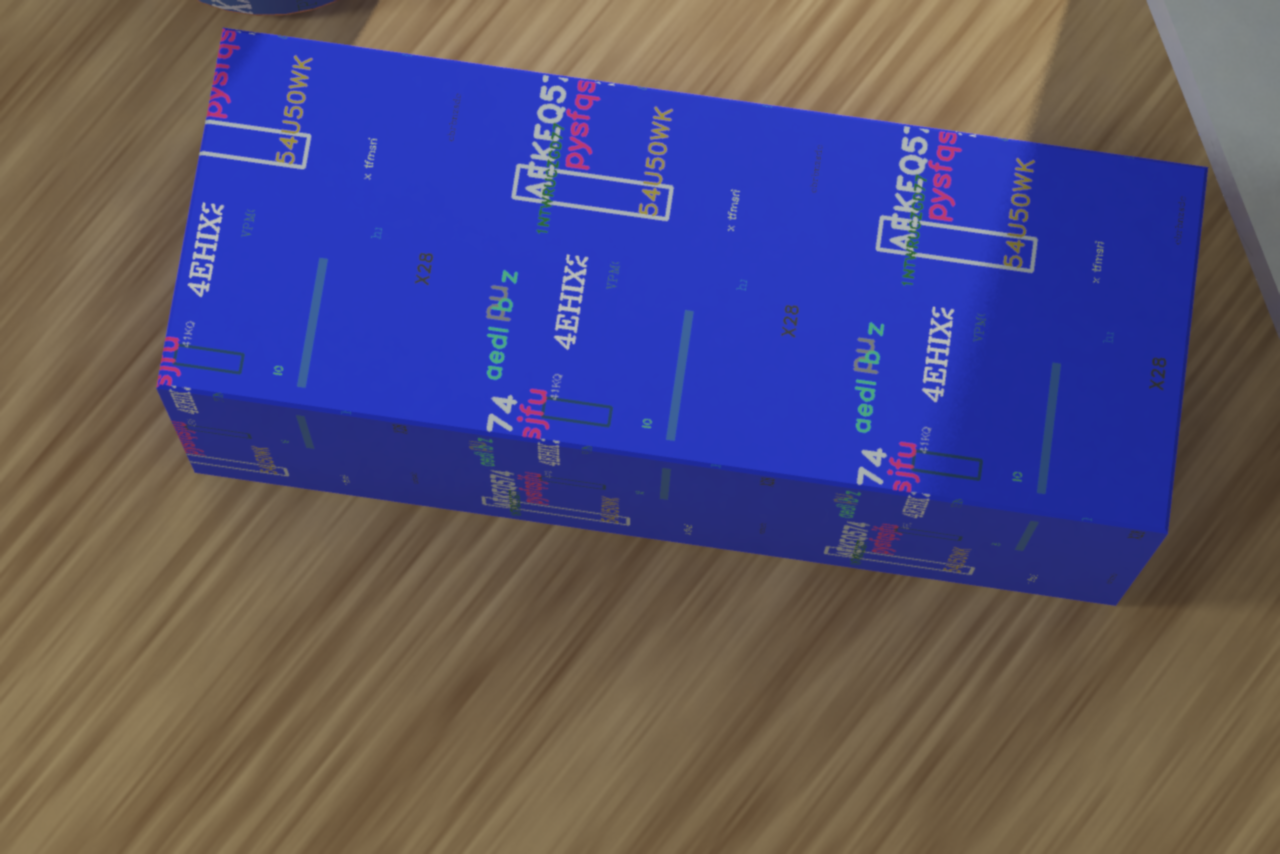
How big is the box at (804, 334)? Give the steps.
True size ~ 20.2 cm
Edges: (182, 246), (1183, 389)
Size in the image = sqrt((1183 - 182)**2 + (389 - 246)**2) = 1011 px
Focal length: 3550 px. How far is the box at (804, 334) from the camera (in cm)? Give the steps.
Depth = focal length * true size / size in the image = 3550 * 20.2 / 1011 = 70.9 cm
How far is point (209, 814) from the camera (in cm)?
75.5
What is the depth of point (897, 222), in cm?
71.3
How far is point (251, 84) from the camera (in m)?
0.72
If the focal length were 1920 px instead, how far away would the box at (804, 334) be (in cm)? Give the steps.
Depth = focal length * true size / size in the image = 1920 * 20.2 / 1011 = 38.4 cm
